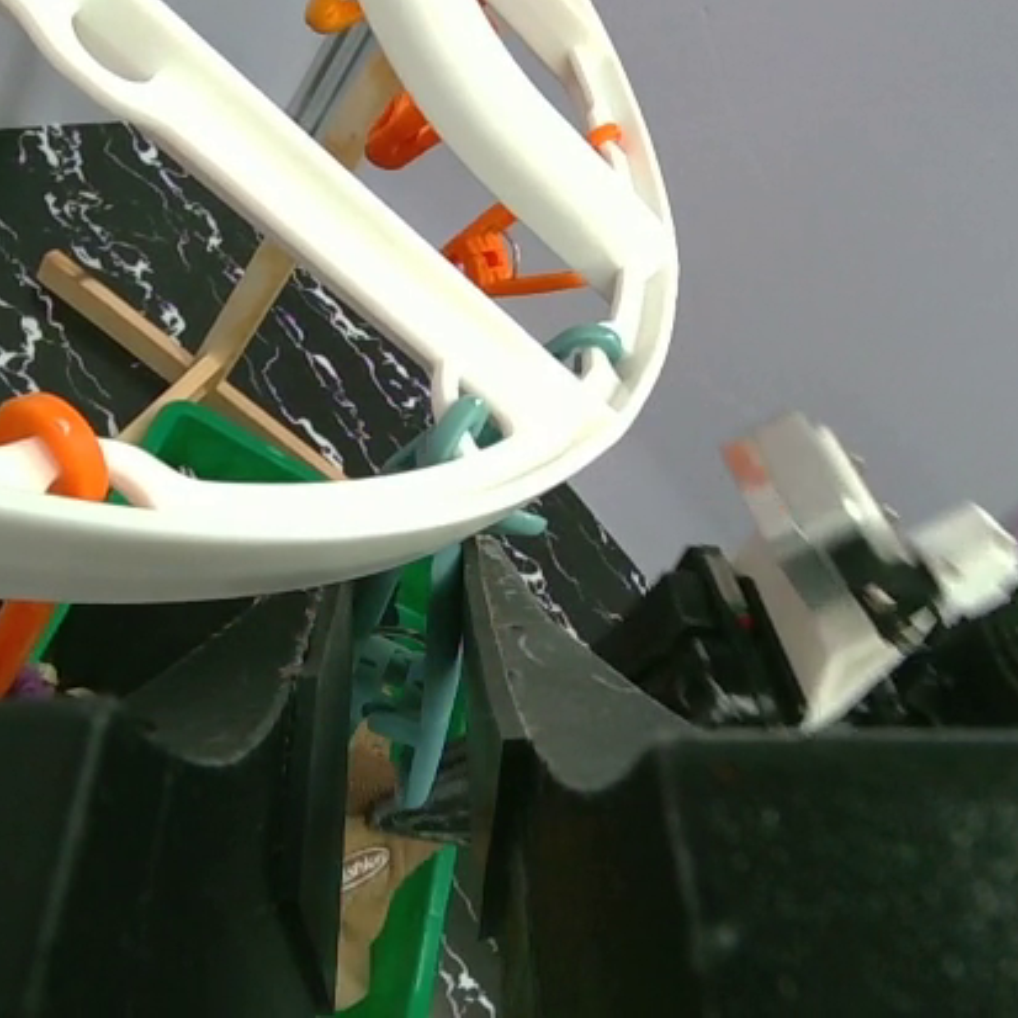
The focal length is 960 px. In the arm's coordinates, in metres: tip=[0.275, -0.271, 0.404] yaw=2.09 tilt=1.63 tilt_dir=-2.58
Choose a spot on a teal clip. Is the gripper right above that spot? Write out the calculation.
Teal clip: pixel (444, 659)
Where the gripper would land: (415, 559)
Gap right in the picture ≈ 0.003 m
Gap up in the picture ≈ -0.019 m
Picture right, in the arm's axes = (cos(yaw), sin(yaw)) = (cos(2.09), sin(2.09)) = (-0.496, 0.868)
Picture up, in the arm's axes = (-sin(yaw), cos(yaw)) = (-0.868, -0.496)
Move = gap right * picture right + gap up * picture up = 0.003 * (-0.496, 0.868) + (-0.019) * (-0.868, -0.496) = (0.015, 0.012) m
New position = tip + move = (0.275, -0.271) + (0.015, 0.012) = (0.290, -0.259) m
Distance to move = sqrt(0.015^2 + 0.012^2) = 0.019 m
Lined up (within 0.02 m)? 0.019 < 0.02, so yes
